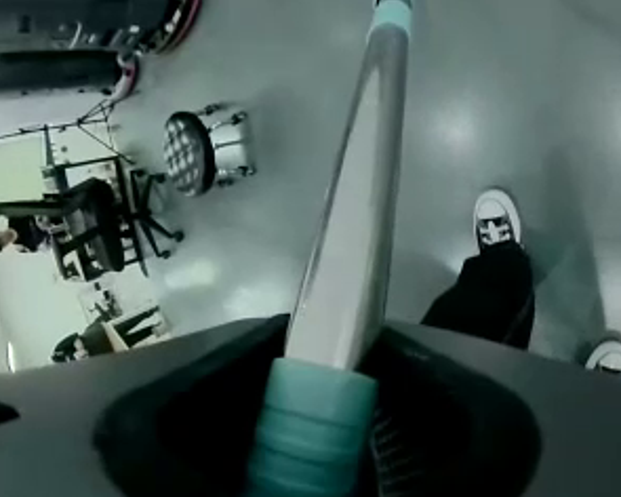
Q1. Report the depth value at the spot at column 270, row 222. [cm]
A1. approx. 127.1 cm

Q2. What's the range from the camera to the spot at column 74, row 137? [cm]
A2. approx. 262.7 cm

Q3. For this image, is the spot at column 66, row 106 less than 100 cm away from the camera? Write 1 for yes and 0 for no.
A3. 0

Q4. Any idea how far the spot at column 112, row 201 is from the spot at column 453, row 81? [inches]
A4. approx. 78.8 in

